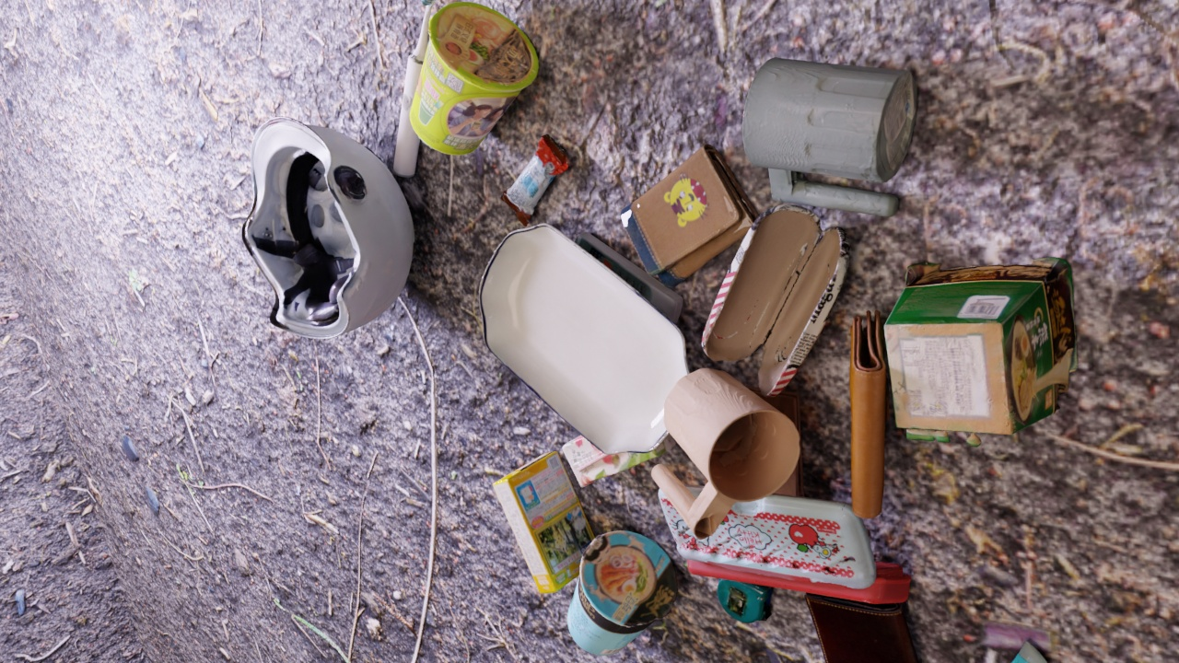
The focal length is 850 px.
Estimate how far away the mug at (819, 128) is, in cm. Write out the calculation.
Edges: (742, 131), (914, 131)
Physical size ≈ 13.1 cm
Size in pixels = 914 − 742 = 172 px
Distance = focal length × physical size ÷ size in pixels = 850 × 13.1 ÷ 172 = 64.7 cm
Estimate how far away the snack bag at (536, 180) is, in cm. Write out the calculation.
Edges: (561, 146), (513, 211)
Physical size ≈ 8.5 cm
Size in pixels = √((561 − 513)² + (211 − 146)²) = 81 px
Distance = focal length × physical size ÷ size in pixels = 850 × 8.5 ÷ 81 = 89.2 cm
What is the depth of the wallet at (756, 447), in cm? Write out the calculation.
Edges: (735, 381), (735, 500)
Physical size ≈ 11.3 cm
Size in pixels = 500 − 381 = 119 px
Distance = focal length × physical size ÷ size in pixels = 850 × 11.3 ÷ 119 = 80.7 cm
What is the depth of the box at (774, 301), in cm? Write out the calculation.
Edges: (841, 228), (762, 394)
Physical size ≈ 15.4 cm
Size in pixels = √((841 − 762)² + (394 − 228)²) = 184 px
Distance = focal length × physical size ÷ size in pixels = 850 × 15.4 ÷ 184 = 71.1 cm
